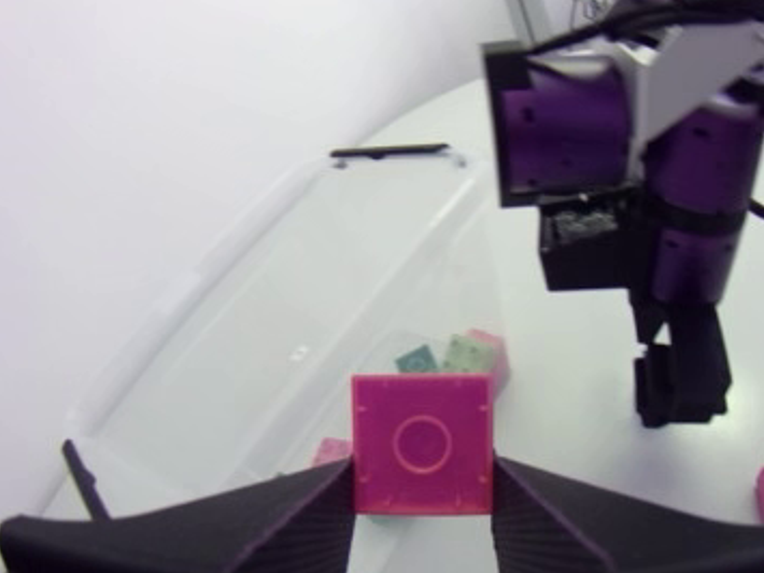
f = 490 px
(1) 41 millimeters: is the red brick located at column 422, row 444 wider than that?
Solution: no
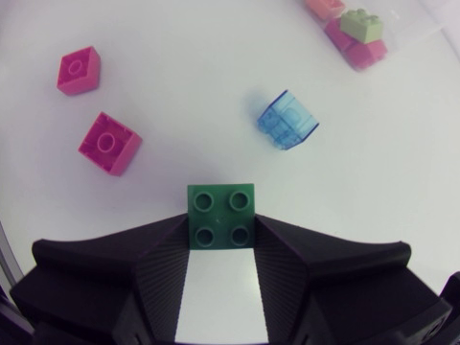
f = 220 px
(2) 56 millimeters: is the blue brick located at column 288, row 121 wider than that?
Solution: no
